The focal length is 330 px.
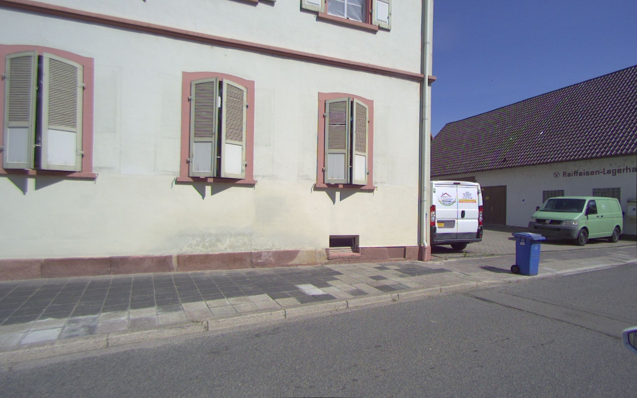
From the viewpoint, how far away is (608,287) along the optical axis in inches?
245

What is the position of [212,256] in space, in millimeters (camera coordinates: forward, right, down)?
(6485, -2152, 1044)

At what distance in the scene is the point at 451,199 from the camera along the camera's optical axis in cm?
1016

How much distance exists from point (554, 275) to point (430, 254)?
276 cm

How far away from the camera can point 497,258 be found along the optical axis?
29.1 feet

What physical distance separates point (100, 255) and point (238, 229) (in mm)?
2465

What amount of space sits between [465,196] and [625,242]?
871 cm

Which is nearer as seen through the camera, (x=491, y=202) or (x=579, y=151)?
(x=579, y=151)

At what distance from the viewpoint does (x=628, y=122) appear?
54.0ft

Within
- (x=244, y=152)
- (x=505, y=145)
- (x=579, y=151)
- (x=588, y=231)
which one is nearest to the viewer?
(x=244, y=152)

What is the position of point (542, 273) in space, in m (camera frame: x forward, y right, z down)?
(7.51, 5.10, 1.60)

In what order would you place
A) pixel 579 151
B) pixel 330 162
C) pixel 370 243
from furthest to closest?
1. pixel 579 151
2. pixel 370 243
3. pixel 330 162

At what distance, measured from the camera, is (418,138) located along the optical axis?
8.38 meters

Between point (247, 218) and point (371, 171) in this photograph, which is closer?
point (247, 218)

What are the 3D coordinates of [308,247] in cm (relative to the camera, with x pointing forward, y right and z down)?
(730, -27, 100)

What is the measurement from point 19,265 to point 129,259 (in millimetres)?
1610

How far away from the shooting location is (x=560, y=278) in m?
7.02

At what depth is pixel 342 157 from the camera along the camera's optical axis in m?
7.34

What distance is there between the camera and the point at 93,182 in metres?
5.87

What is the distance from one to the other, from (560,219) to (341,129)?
11014mm

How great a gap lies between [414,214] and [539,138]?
17.4 m

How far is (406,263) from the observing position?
7743 mm
